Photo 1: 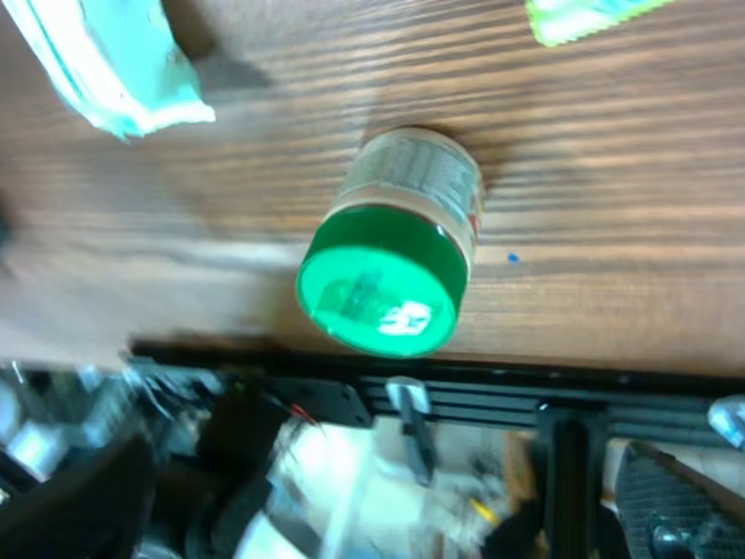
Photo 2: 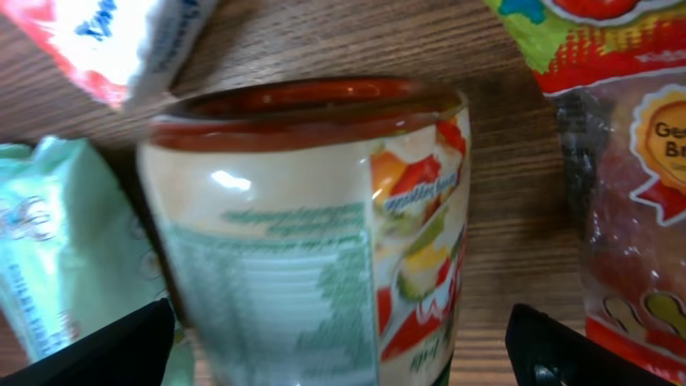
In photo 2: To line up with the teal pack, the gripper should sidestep left.
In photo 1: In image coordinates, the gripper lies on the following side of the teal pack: left.
